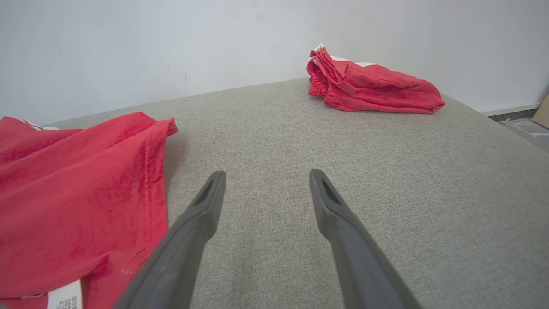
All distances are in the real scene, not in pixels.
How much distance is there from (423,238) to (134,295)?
180 millimetres

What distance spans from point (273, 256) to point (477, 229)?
0.505 ft

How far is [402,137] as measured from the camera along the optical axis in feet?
0.78

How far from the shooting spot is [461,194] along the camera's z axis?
17.5 cm

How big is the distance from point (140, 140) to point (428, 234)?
25.6 centimetres

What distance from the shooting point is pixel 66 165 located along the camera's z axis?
0.22 metres

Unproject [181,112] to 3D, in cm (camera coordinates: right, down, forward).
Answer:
(-15.3, -6.9, 34.9)

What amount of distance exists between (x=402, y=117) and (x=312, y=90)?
12.8cm

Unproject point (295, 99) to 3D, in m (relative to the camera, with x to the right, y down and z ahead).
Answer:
(0.035, -0.088, 0.341)

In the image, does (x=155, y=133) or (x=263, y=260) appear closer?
(x=263, y=260)

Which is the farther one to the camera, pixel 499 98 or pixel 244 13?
pixel 499 98

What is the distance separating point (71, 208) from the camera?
6.39 inches

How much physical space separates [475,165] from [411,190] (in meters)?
0.08

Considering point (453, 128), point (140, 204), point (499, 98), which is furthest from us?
point (499, 98)

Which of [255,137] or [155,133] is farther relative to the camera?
[255,137]

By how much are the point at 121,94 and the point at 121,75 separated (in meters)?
0.06

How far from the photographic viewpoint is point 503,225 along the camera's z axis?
150 mm

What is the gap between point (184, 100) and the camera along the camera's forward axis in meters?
0.41

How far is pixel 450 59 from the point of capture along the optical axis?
611 millimetres

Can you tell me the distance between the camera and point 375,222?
0.17 meters

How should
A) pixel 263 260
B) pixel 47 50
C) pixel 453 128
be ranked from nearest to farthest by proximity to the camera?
pixel 263 260 < pixel 453 128 < pixel 47 50

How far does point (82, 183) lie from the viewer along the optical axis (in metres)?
0.17

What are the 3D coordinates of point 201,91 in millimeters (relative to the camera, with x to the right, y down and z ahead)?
(-202, -173, 588)
